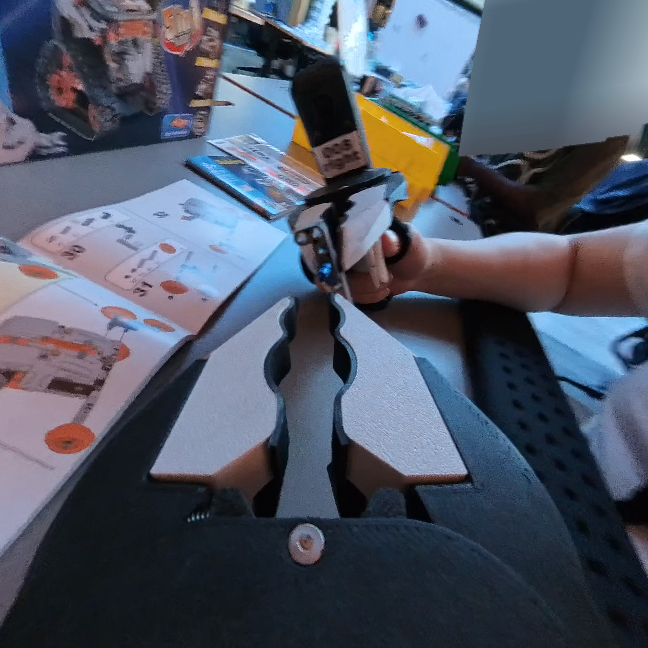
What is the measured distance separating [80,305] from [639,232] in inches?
19.96

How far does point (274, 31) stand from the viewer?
358.1 centimetres

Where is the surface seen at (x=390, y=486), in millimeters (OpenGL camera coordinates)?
(14, -34, -64)

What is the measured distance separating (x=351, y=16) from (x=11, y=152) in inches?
54.93

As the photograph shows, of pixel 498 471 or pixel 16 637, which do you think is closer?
pixel 16 637

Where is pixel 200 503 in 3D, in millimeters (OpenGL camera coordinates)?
(-24, -35, -60)

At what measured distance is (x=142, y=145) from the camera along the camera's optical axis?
34.5cm

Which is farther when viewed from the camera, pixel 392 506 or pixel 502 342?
pixel 502 342

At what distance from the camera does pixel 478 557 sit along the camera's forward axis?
0.05m

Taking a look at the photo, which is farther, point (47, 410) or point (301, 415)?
point (301, 415)

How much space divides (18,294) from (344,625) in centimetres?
19.7

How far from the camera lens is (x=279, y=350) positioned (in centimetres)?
10.1

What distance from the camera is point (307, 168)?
53.3 centimetres

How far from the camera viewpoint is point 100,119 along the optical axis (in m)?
0.28

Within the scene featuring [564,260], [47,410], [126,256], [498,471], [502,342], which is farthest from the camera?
[564,260]

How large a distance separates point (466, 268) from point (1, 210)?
15.61 inches

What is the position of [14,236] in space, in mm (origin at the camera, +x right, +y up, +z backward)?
(-197, 55, -193)

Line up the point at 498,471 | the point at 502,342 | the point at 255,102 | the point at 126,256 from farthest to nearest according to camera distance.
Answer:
the point at 255,102
the point at 502,342
the point at 126,256
the point at 498,471

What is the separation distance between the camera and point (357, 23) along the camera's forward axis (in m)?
1.21

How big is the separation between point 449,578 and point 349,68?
4.911 feet

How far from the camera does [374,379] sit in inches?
3.44

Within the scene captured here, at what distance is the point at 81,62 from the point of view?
24.4cm

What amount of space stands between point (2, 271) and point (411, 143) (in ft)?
1.85
